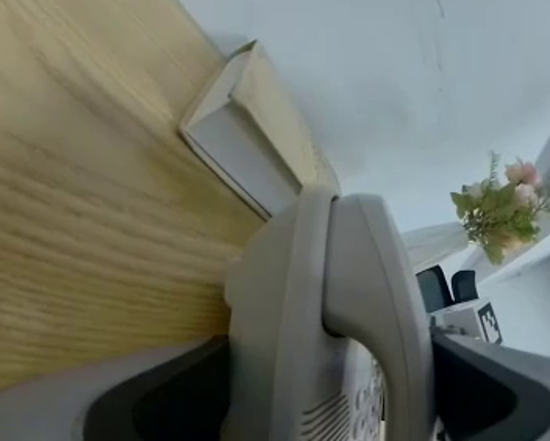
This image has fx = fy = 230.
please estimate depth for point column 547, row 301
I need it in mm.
Roughly 1684 mm from the viewpoint.
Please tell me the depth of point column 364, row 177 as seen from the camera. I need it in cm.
Approximately 45.2 cm.
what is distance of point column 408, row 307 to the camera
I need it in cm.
5.7 cm, roughly.
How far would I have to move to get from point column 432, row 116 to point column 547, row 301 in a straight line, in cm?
Roughly 373.6 cm.
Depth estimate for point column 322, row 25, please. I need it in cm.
Looks like 21.5 cm.
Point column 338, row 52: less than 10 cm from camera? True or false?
false
